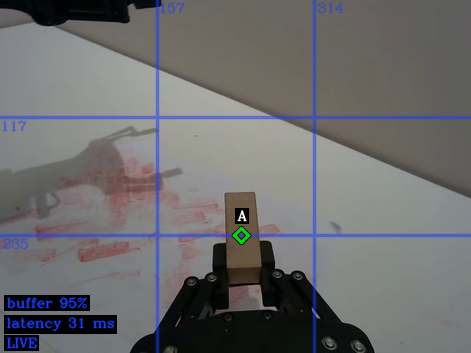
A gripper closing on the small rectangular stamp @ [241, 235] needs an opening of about 18 mm.
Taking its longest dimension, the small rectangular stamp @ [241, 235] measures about 52 mm.
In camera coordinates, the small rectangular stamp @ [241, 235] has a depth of 163 mm.
